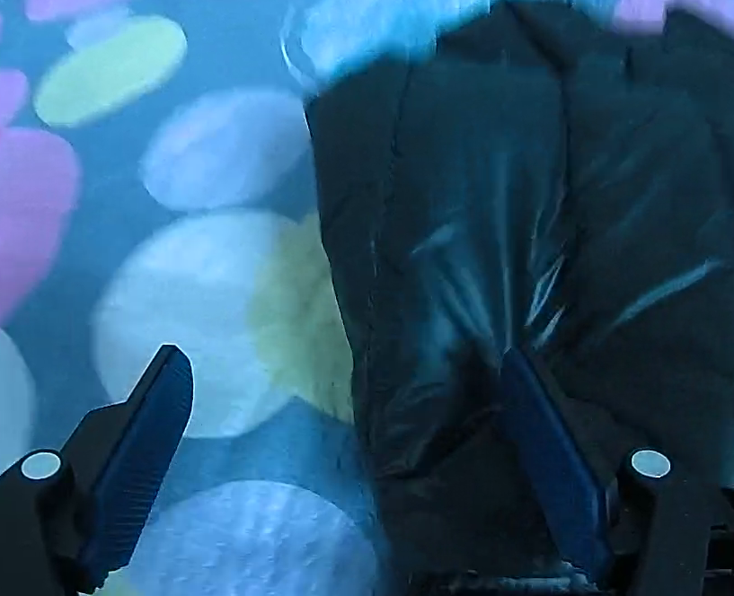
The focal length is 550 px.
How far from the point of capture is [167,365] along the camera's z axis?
105mm

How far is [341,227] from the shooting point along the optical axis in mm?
150

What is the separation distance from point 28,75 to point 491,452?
13.98 inches

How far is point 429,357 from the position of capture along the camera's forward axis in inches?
5.11

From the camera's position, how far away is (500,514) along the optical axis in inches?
4.59

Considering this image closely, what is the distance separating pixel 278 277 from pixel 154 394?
0.10 meters

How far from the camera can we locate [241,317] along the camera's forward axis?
18.6 centimetres

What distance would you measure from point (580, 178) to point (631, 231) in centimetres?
2.2

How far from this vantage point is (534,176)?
147 mm

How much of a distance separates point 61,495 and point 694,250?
15.2cm

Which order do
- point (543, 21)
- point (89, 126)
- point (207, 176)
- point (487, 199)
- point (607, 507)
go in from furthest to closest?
point (89, 126)
point (207, 176)
point (543, 21)
point (487, 199)
point (607, 507)

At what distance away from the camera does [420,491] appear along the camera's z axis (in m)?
0.12

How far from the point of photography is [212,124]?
0.800 feet

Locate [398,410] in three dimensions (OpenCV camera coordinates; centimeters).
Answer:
(0.7, 2.6, 12.8)

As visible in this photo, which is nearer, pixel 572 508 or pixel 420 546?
pixel 572 508

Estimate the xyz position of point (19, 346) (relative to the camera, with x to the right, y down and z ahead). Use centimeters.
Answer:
(-13.2, 2.3, 18.2)

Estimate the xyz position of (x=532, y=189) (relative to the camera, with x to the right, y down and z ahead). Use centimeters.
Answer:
(4.5, -2.9, 14.5)

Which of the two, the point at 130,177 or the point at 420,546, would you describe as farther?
the point at 130,177

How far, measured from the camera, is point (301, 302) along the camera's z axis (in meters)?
0.19

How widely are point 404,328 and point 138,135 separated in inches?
7.30

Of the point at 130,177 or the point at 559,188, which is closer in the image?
the point at 559,188

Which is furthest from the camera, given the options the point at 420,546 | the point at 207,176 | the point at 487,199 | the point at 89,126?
the point at 89,126

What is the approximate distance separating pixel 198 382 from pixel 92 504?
0.10 metres
